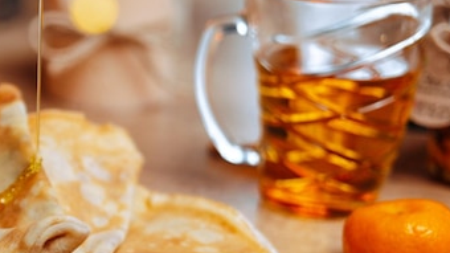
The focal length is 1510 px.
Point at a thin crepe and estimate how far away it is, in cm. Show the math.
Pixel: (192, 243)
Edges: (127, 236), (277, 252)
Size in the image = √((277 − 127)² + (252 − 236)²) = 151 px
True size ≈ 6.8 cm
Depth = focal length × true size ÷ size in the image = 1510 × 6.8 ÷ 151 = 68.0 cm
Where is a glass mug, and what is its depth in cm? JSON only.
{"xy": [322, 77], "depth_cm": 73.4}
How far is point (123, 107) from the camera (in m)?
0.96
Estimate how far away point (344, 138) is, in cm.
74.3
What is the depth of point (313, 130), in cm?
74.5
